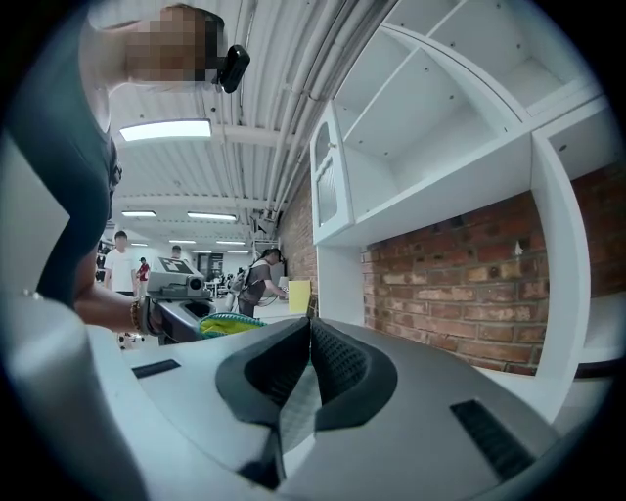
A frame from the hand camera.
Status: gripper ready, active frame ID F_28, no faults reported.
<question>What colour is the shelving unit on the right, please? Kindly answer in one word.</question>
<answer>White</answer>
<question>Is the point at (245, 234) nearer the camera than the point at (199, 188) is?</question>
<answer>No.</answer>
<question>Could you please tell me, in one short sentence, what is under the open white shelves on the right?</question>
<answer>A brick wall is visible under the white shelves.</answer>
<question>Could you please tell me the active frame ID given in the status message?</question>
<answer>F_28</answer>
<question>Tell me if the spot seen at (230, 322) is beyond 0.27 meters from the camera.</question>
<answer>No.</answer>
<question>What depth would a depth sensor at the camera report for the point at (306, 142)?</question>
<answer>Approximately 1.43 meters.</answer>
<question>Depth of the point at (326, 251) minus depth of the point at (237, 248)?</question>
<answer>Approximately -3.21 meters.</answer>
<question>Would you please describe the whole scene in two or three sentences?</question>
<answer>This is a fisheye view of a large indoor room, with a gripper's dark-padded jaws in the foreground and a person with a blurred face close by on the left. White shelving stands against a brick wall on the right. More people are in the background, beneath a white ceiling with pipes and lights.</answer>
